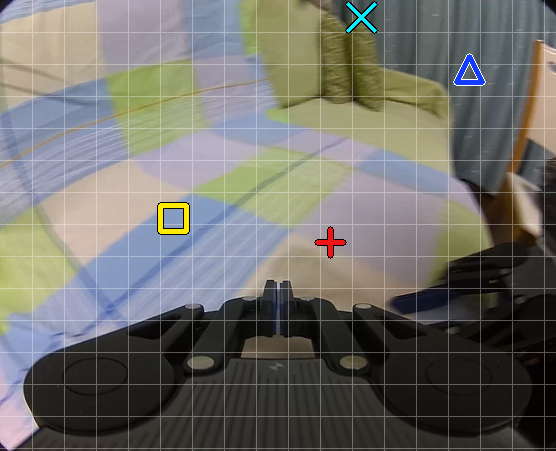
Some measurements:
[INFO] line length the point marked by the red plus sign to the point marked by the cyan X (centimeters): 149
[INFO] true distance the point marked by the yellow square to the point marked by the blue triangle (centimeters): 153
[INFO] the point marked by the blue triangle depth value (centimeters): 90
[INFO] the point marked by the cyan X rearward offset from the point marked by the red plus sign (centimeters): 79
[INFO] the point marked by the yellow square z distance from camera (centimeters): 27
